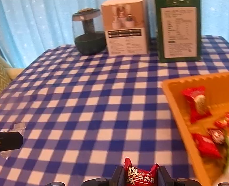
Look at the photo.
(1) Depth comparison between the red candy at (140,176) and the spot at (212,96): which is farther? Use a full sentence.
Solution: From the camera's viewpoint, the farther of the red candy at (140,176) and the spot at (212,96) is the spot at (212,96).
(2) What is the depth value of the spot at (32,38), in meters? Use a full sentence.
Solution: The spot at (32,38) appears at a camera distance of 1.295 meters.
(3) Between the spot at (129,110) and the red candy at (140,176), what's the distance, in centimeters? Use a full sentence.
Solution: The real-world distance between the spot at (129,110) and the red candy at (140,176) is approximately 31.1 centimeters.
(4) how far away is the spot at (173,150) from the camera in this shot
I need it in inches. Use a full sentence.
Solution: From the viewpoint of this photo, the spot at (173,150) is 12.7 inches away.
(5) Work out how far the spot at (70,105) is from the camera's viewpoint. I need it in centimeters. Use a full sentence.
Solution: The spot at (70,105) sits 49.3 centimeters from the camera.
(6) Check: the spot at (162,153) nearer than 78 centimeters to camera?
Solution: Yes
